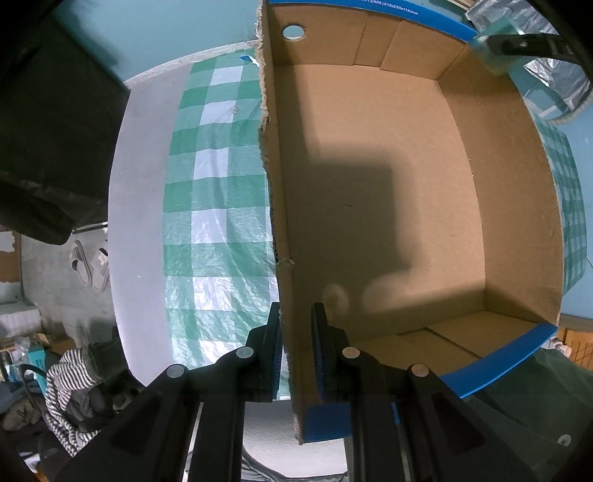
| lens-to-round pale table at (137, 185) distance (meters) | 0.190 |
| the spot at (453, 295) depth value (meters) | 0.188 |
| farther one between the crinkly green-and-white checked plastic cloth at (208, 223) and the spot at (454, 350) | crinkly green-and-white checked plastic cloth at (208, 223) |
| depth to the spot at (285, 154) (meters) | 0.190 |
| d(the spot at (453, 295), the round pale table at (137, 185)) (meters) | 0.346 |
